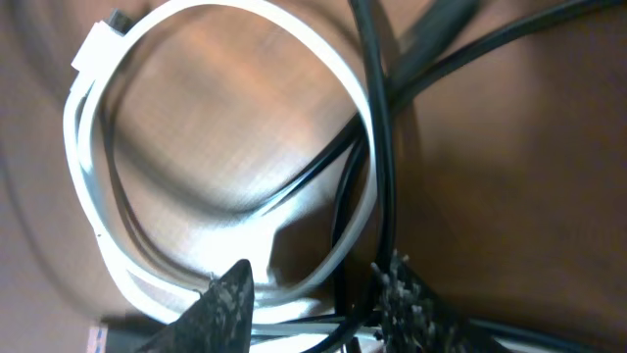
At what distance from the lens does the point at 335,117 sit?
93 mm

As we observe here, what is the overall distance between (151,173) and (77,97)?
0.126 feet

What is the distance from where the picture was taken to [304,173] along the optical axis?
98 millimetres

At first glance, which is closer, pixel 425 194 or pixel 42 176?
pixel 425 194

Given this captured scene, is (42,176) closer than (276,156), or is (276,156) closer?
(276,156)

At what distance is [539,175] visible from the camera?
0.08 meters

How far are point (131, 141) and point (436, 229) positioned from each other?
0.11 metres

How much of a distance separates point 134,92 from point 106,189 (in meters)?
0.04

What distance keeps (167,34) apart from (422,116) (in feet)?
0.28

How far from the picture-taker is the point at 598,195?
7.9cm

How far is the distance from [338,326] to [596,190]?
77mm

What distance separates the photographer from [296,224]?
0.10 metres

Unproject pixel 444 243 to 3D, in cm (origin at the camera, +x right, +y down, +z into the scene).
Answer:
(3.8, 2.0, 9.0)

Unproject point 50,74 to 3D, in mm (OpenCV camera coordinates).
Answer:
(-100, -39, 121)

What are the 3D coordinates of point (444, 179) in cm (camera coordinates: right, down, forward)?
(3.7, 0.1, 8.8)

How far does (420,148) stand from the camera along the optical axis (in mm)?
89

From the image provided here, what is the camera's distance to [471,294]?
3.52 inches

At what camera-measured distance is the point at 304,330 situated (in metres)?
0.10

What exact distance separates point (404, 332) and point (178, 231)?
0.08m

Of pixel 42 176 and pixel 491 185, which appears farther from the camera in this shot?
pixel 42 176

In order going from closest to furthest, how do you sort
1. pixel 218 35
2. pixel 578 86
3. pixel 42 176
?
pixel 578 86
pixel 218 35
pixel 42 176

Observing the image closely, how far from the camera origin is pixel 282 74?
0.10 metres

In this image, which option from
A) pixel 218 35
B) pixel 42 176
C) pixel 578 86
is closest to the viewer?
pixel 578 86
